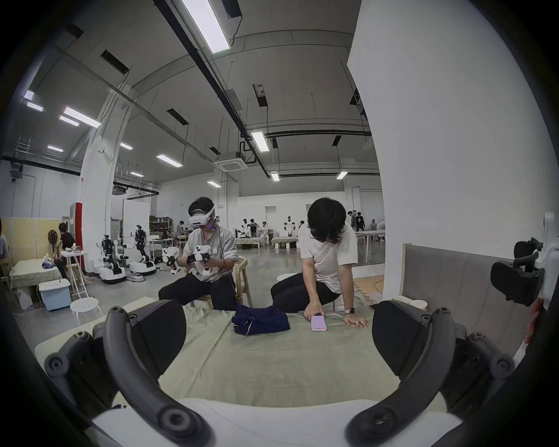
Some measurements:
What's the range from the camera to the headset at [200, 219]? A rough figure will do.
=> 4 feet
What is the distance between the camera and pixel [201, 138]? A rough figure will do.
=> 22 feet
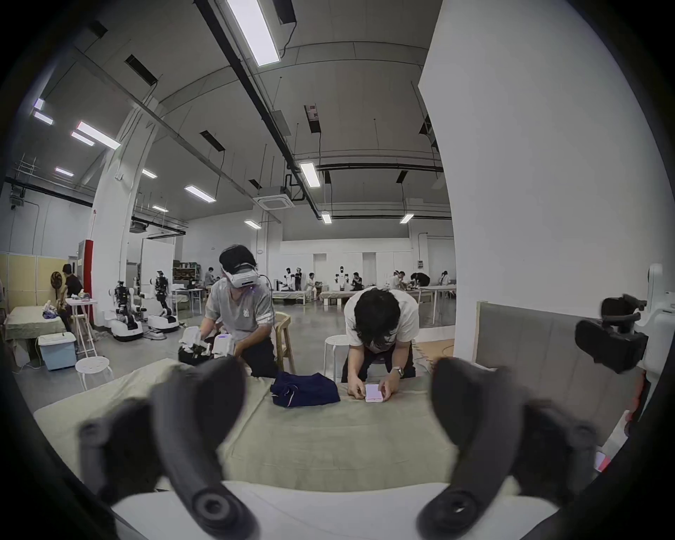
What's the range from the camera to pixel [457, 340]? A rough figure will do.
=> 4 feet
What is the distance between the camera and pixel [432, 261]? A rough figure will do.
=> 30 feet
